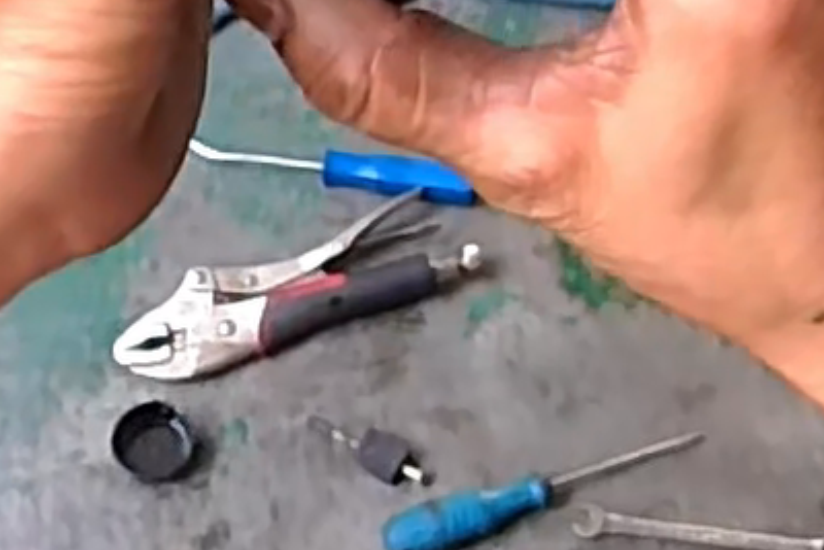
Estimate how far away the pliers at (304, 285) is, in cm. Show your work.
Edges: (126, 368), (475, 243)
Physical span across the line of sight ~ 22.4 cm
Span in pixels = sqrt((475 - 126)**2 + (368 - 243)**2) = 371 px
Focal length ~ 1340 px
Distance = focal length * physical span / span in pixels = 1340 * 22.4 / 371 = 80.9 cm
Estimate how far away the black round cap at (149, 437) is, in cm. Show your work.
Edges: (110, 442), (199, 442)
Physical span across the line of sight ~ 5.1 cm
Span in pixels = 199 - 110 = 89 px
Distance = focal length * physical span / span in pixels = 1340 * 5.1 / 89 = 76.8 cm
